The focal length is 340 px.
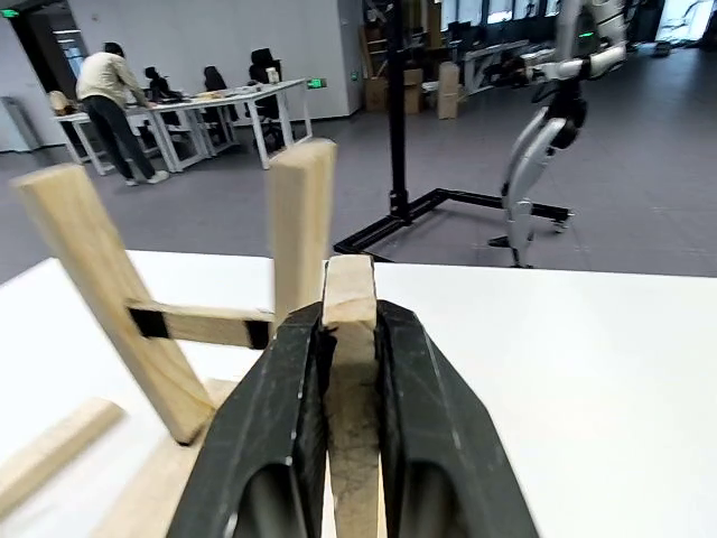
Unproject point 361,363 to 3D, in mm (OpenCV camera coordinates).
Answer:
(1, 16, 76)

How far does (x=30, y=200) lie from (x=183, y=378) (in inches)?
5.93

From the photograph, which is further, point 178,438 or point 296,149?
point 178,438

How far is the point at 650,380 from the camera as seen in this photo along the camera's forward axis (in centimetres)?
30.1

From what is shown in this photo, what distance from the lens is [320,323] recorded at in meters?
0.079

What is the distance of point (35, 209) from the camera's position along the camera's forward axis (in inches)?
7.81

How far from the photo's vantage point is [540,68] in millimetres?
1174

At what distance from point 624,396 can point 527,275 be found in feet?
0.610

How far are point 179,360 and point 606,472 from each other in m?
0.330

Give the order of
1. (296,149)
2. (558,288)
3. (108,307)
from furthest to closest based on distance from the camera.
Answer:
(558,288) > (108,307) > (296,149)

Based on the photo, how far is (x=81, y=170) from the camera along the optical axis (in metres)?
0.216

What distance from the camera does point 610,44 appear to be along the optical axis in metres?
1.110

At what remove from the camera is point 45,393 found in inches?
14.92

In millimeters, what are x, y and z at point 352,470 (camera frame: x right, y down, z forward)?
(-1, 46, 86)

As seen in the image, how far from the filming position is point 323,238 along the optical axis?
177 millimetres

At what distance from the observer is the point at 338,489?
0.089m

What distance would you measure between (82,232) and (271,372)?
0.220 metres

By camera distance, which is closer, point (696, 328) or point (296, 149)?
point (296, 149)

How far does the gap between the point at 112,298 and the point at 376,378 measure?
0.224m

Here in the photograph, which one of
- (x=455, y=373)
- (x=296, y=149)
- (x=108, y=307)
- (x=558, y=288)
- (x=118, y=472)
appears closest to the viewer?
(x=455, y=373)

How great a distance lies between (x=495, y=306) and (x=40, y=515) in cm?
46.9

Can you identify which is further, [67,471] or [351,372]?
[67,471]

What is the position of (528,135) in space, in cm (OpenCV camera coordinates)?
(75.9, -68.3, 150.1)
